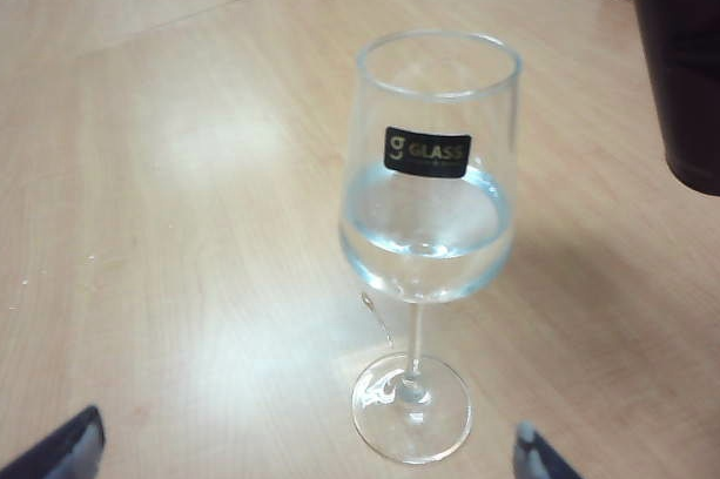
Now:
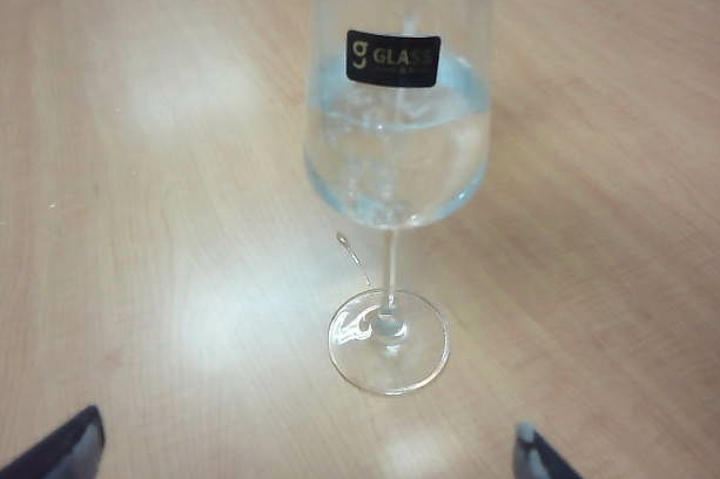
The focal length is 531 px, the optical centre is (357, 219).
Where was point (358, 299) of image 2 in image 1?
[383, 362]
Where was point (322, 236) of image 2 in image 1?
[348, 296]
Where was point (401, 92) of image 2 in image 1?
[433, 181]
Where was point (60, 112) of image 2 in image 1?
[103, 166]
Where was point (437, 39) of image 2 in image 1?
[468, 137]
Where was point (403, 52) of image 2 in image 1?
[436, 147]
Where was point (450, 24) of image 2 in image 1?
[479, 124]
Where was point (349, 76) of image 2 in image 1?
[386, 166]
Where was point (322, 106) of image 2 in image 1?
[359, 189]
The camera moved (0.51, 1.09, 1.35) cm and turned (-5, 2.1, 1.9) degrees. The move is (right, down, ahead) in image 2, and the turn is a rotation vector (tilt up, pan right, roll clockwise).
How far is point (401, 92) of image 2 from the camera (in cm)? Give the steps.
Match in image 1: (433, 181)
Lens distortion: small
Without the rotation = (433, 181) rotated by (5, -2.1, -1.9) degrees = (412, 132)
Shift in y = 132 - 92 = 40 px
Pixels from centre = 132 - 219 = -87 px
Depth = (focal length × move down - pixels from centre × move ahead) / shift = (531 × 1.09 - (-87) × 1.35) / 40 = (578.79 - (-117.45)) / 40 = 696.24 / 40 = 17.4 cm
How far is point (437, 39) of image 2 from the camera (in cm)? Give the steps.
Match in image 1: (468, 137)
Lens distortion: small
Without the rotation = (468, 137) rotated by (5, -2.1, -1.9) degrees = (446, 86)
Shift in y = 86 - 39 = 47 px
Pixels from centre = 86 - 219 = -133 px
Depth = (focal length × move down - pixels from centre × move ahead) / shift = (531 × 1.09 - (-133) × 1.35) / 47 = (578.79 - (-179.55)) / 47 = 758.34 / 47 = 16.1 cm
